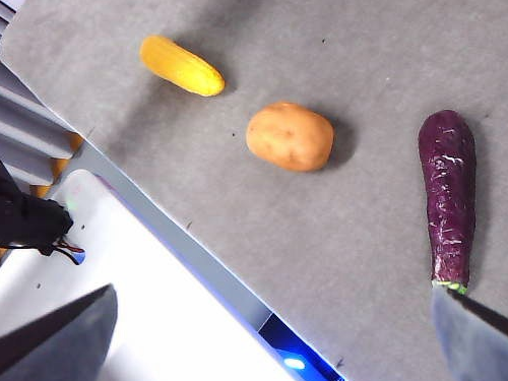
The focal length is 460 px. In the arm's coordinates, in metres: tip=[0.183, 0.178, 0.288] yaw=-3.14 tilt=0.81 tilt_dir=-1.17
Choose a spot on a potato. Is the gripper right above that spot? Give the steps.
Potato: at (291, 135)
Where the gripper would land: (408, 352)
Error right in the picture ≈ -0.081 m
Error up in the picture ≈ 0.186 m
Picture right, in the arm's axes = (cos(yaw), sin(yaw)) = (cos(-3.14), sin(-3.14)) = (-1.000, -0.002)
Picture up, in the arm's axes = (-sin(yaw), cos(yaw)) = (0.002, -1.000)
Move = error right · picture right + error up · picture up = -0.081 · (-1.000, -0.002) + 0.186 · (0.002, -1.000) = (0.081, -0.186) m
Goal = tip + move = (0.183, 0.178) + (0.081, -0.186) = (0.264, -0.008) m
Distance to move = √(0.081² + (-0.186)²) = 0.203 m
Lined up (within 0.02 m)? 0.203 ≥ 0.02, so no
